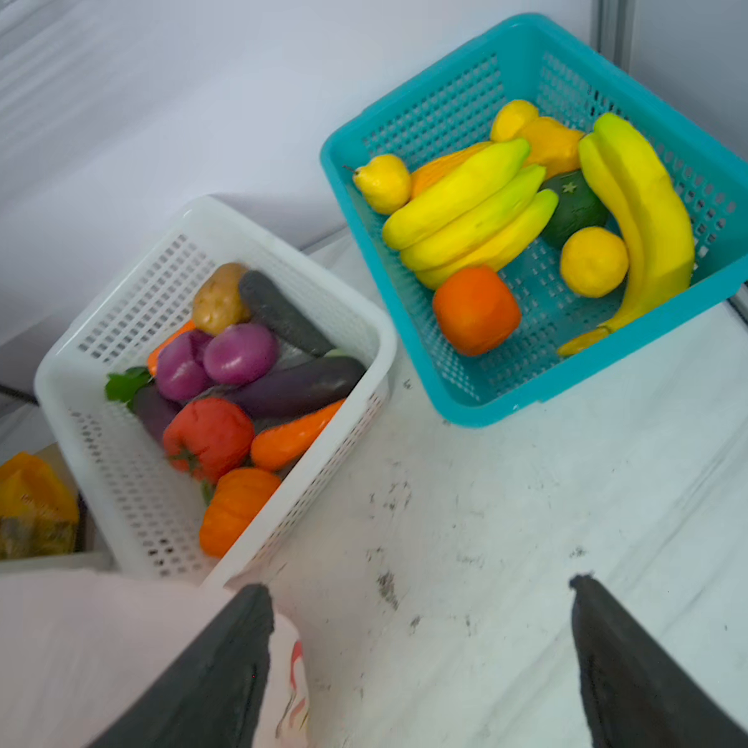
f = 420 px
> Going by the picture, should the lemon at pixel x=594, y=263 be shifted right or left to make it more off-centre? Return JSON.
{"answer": "right"}
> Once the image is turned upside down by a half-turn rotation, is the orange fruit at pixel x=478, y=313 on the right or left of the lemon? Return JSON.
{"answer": "right"}
